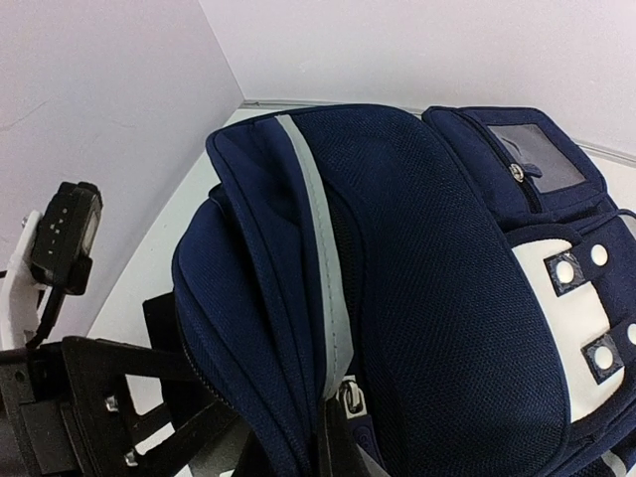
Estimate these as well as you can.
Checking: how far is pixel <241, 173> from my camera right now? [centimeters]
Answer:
12.3 cm
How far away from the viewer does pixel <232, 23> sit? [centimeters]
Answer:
51.1 cm
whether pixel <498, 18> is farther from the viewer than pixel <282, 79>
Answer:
no
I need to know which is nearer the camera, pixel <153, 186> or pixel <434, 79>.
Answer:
pixel <434, 79>
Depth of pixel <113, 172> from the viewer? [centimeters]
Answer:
44.8 cm
